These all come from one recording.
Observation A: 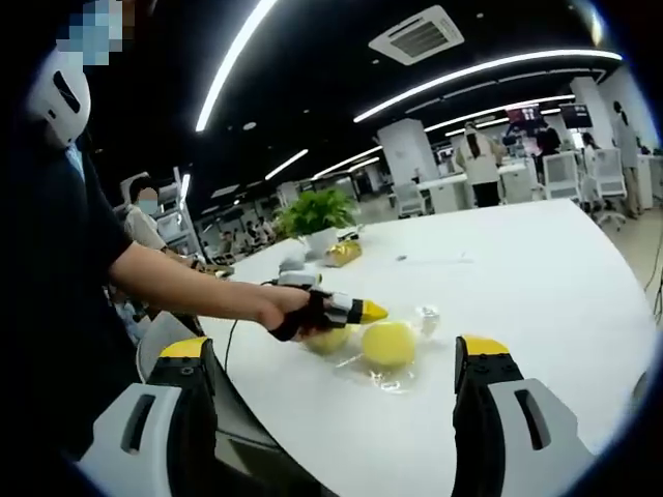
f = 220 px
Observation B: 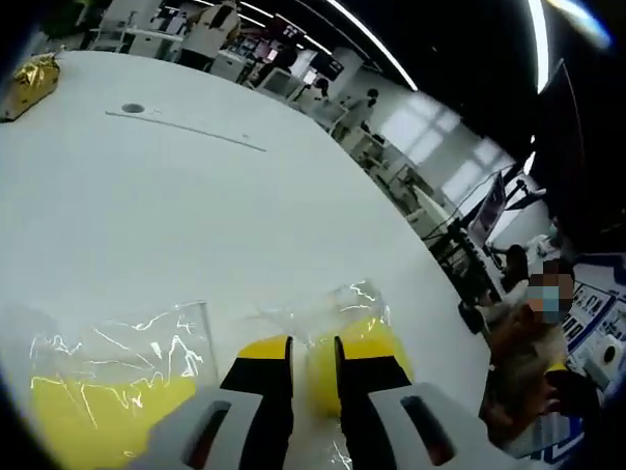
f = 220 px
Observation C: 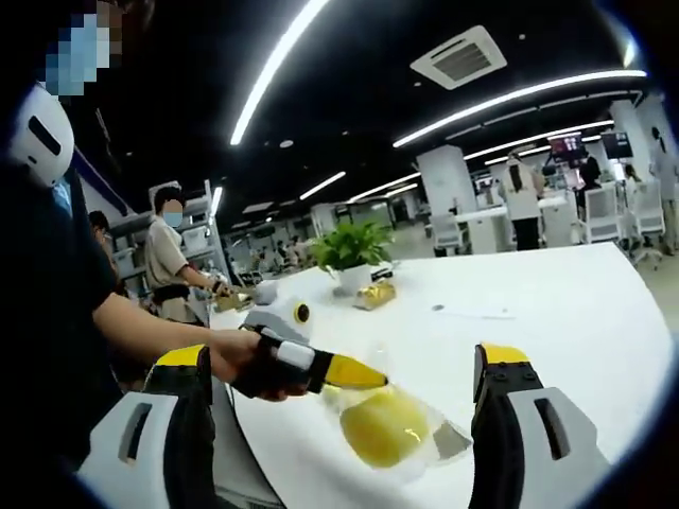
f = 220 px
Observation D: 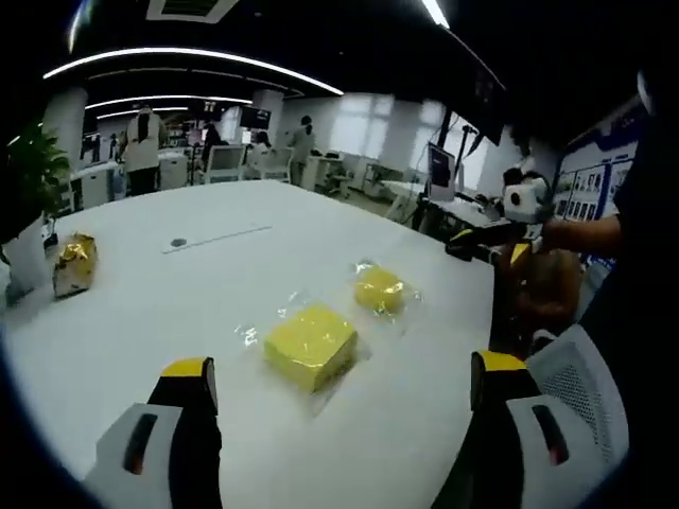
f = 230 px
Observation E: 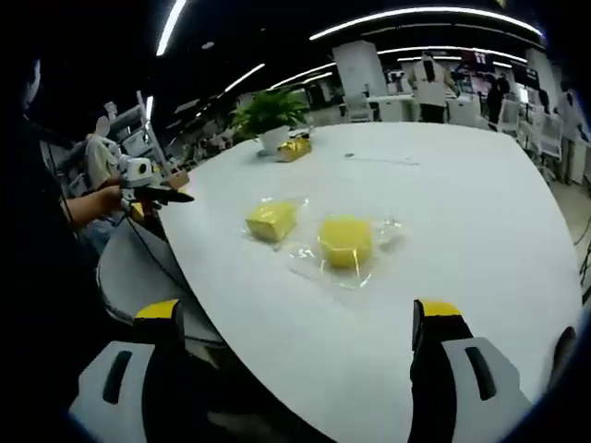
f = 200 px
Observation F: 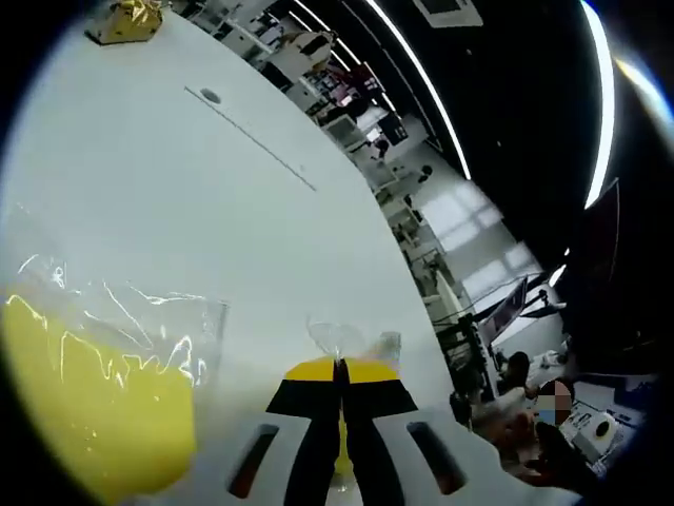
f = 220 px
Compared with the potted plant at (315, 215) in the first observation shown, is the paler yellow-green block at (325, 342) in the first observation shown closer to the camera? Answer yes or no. Yes.
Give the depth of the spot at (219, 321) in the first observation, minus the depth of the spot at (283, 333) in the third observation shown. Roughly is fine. 42 cm.
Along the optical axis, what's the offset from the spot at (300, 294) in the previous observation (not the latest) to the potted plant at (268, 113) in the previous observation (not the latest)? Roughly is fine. Approx. 54 cm.
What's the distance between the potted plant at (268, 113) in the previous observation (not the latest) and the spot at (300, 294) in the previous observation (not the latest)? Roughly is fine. Approx. 81 cm.
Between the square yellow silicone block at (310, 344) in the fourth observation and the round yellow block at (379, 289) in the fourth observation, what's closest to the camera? The square yellow silicone block.
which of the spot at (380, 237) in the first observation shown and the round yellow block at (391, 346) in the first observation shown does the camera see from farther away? The spot at (380, 237) in the first observation shown.
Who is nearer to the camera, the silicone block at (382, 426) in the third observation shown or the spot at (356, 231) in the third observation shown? The silicone block at (382, 426) in the third observation shown.
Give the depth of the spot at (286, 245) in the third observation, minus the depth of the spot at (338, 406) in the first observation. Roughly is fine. 520 cm.
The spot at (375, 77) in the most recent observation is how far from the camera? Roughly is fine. Approx. 249 cm.
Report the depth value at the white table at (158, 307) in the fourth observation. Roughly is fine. Approx. 24 cm.
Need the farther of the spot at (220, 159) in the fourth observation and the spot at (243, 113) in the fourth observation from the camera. The spot at (243, 113) in the fourth observation.
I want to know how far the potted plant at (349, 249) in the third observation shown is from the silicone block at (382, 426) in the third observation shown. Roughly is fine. Approx. 79 cm.
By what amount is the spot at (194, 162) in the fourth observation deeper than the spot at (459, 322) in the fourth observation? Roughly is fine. Approx. 237 cm.
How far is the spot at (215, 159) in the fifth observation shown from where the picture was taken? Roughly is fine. Approx. 165 cm.
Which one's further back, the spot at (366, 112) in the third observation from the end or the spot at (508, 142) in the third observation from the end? The spot at (366, 112) in the third observation from the end.
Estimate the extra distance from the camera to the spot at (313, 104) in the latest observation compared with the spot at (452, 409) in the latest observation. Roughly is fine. Approx. 212 cm.
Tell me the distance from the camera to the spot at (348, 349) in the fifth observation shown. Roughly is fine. Approx. 17 cm.
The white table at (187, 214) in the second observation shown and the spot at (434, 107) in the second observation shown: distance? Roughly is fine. Approx. 555 cm.
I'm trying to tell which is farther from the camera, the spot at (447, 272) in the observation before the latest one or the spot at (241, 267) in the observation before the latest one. The spot at (241, 267) in the observation before the latest one.
